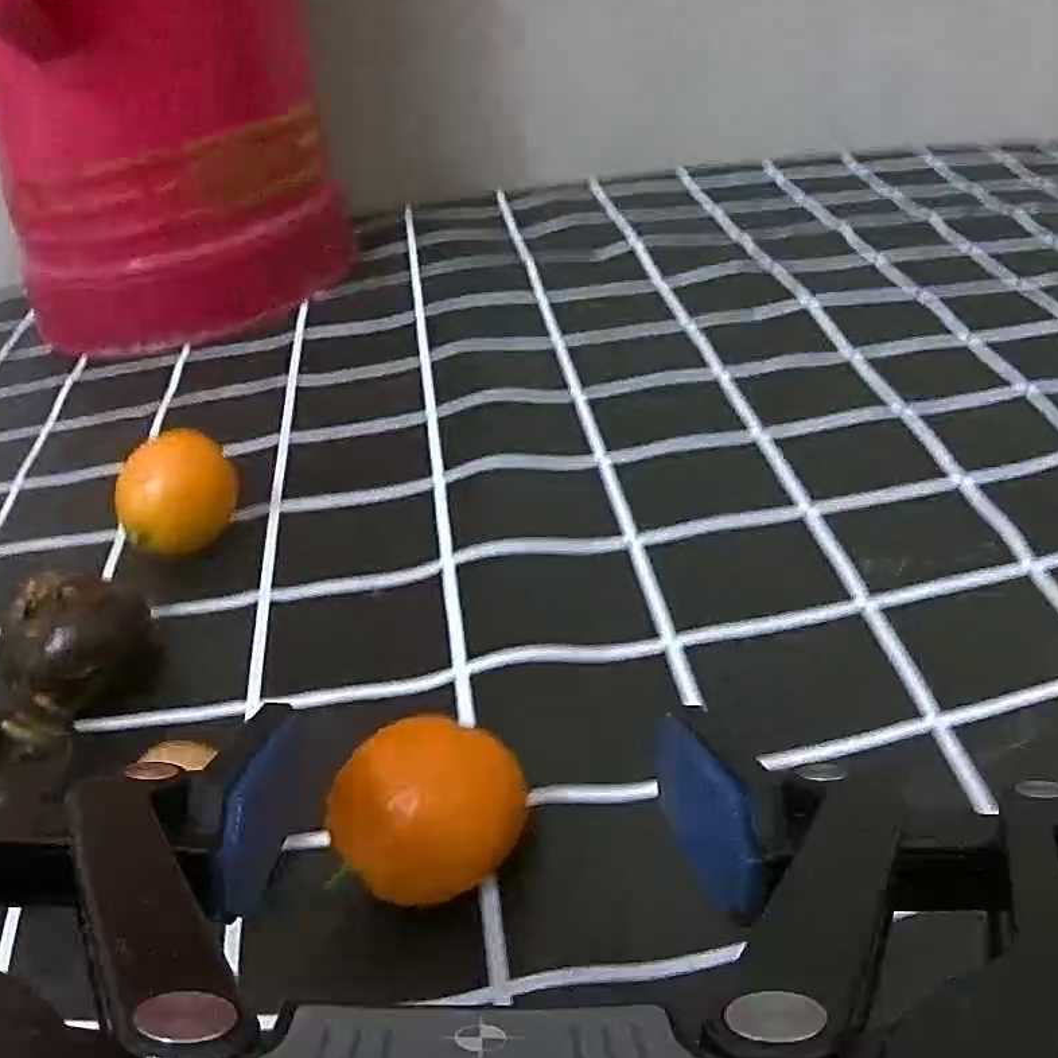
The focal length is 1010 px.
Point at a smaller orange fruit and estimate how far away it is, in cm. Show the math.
Location: (177, 491)
Edge pixels: (122, 527), (229, 461)
Apparent size = √((229 − 122)² + (527 − 461)²) = 126 px
True size ≈ 3.3 cm
Distance = focal length × true size ÷ apparent size = 1010 × 3.3 ÷ 126 = 26.5 cm
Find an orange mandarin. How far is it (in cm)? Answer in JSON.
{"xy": [426, 810], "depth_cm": 15.3}
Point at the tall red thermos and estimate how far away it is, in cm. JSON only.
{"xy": [140, 0], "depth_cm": 31.5}
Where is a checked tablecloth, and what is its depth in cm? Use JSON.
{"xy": [955, 471], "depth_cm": 25.0}
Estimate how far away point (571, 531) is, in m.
0.250
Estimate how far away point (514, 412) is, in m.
0.304
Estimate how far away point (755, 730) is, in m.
0.188
